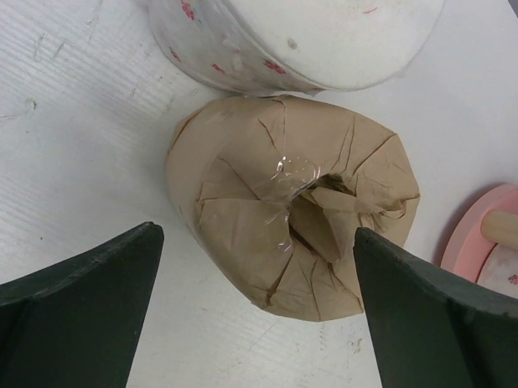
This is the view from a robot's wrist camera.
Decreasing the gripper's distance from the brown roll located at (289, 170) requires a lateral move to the right.
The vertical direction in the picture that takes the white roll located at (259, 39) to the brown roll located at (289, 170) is down.
